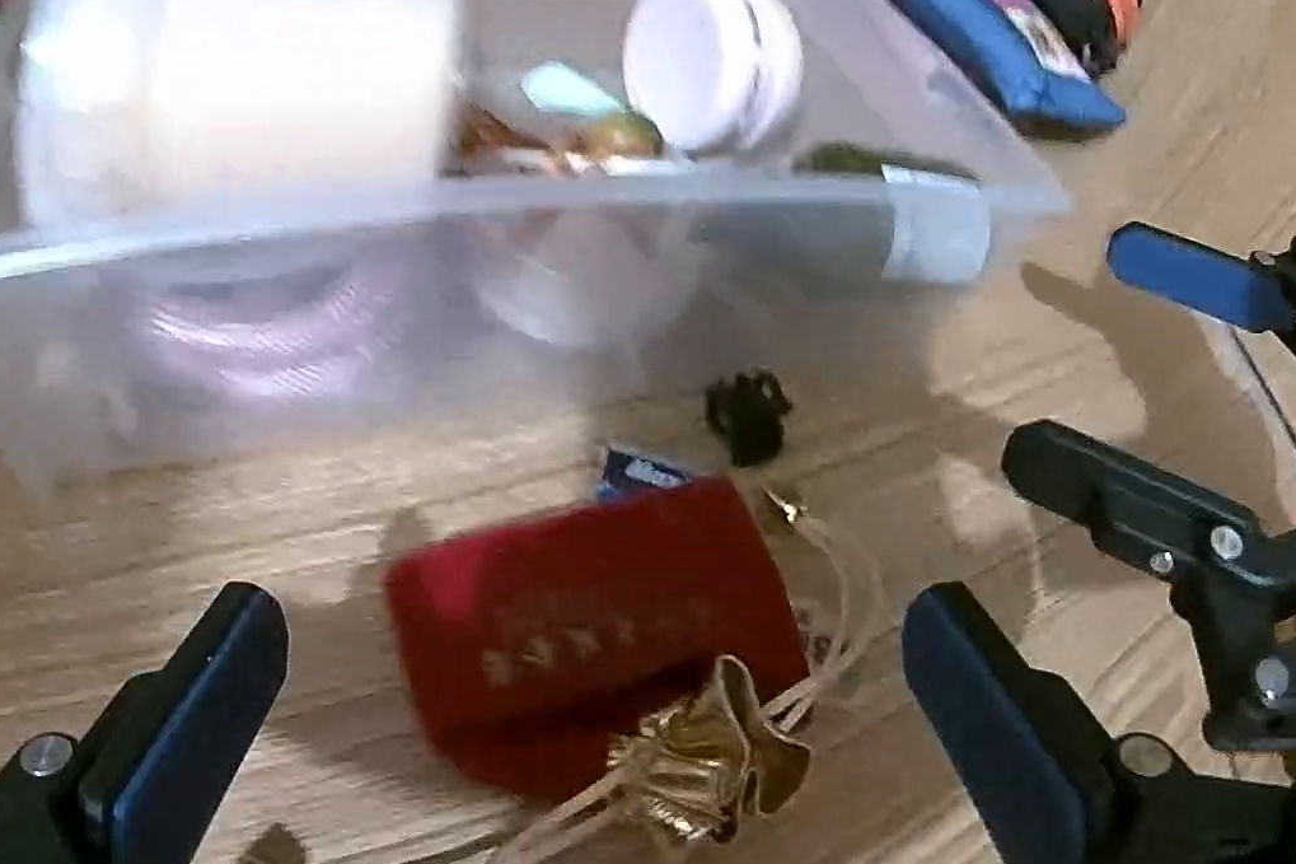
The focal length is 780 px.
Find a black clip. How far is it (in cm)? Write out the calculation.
Position in the image: (748, 416)
Edge pixels: (728, 377), (774, 458)
Apparent span = √((774 − 728)² + (458 − 377)²) = 93 px
Physical span ≈ 2.4 cm
Distance = focal length × physical span / apparent span = 780 × 2.4 / 93 = 20.1 cm
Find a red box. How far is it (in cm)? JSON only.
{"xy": [597, 633], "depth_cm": 13.6}
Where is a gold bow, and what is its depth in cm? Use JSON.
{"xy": [706, 771], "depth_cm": 12.1}
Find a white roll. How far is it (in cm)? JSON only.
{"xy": [228, 57], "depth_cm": 9.6}
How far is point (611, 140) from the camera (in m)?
0.182
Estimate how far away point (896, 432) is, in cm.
21.4
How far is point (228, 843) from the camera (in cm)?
11.2
